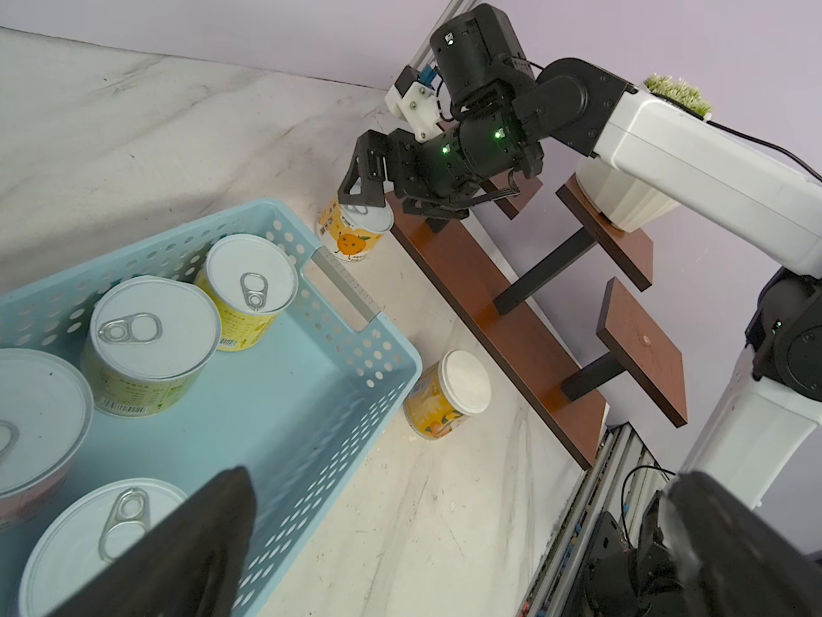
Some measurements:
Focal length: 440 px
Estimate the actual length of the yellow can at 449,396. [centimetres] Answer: Approximately 9.5 centimeters.
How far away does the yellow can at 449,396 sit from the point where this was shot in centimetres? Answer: It's 43.1 centimeters away.
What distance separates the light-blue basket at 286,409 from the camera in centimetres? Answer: The camera is 38.5 centimeters from the light-blue basket at 286,409.
